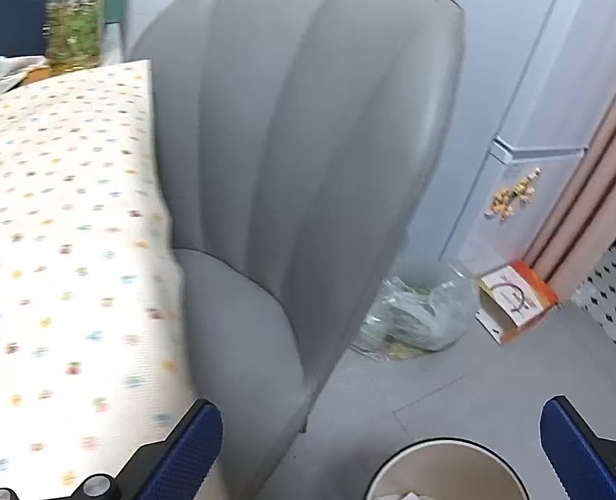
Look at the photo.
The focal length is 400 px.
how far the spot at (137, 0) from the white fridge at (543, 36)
Approximately 88.2 centimeters.
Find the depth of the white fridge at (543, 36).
Approximately 62.9 centimeters.
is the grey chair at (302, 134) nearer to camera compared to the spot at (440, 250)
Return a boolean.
True
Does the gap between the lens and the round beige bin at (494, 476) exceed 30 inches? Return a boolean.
False
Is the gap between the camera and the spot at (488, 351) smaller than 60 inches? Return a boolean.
True
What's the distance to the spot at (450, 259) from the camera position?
Approximately 104.6 centimeters.
